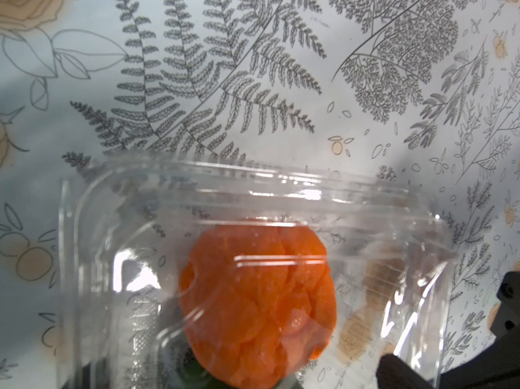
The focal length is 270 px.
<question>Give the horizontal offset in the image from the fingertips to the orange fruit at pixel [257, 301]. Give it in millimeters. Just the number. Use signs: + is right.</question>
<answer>+6</answer>
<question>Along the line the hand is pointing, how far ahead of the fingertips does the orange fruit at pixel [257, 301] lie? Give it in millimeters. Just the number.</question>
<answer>15</answer>
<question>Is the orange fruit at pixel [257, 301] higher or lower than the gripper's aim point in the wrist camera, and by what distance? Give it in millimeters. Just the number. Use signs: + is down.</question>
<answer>-15</answer>
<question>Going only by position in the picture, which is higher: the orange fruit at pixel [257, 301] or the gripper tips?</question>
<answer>the orange fruit at pixel [257, 301]</answer>
